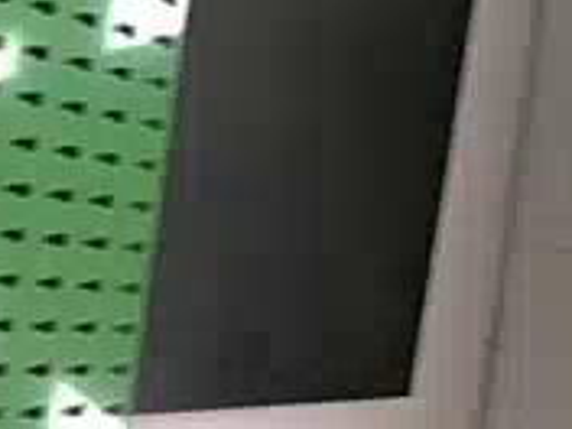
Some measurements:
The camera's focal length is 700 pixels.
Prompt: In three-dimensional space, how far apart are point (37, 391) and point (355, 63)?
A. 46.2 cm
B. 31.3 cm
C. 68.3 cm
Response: C. 68.3 cm

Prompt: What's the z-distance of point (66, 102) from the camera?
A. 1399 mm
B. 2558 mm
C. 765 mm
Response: C. 765 mm

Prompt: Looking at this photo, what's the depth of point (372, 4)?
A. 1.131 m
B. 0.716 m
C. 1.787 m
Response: A. 1.131 m

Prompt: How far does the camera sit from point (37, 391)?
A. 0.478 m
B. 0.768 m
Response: B. 0.768 m

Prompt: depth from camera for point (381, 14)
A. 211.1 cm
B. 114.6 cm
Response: B. 114.6 cm

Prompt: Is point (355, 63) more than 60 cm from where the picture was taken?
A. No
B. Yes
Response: B. Yes

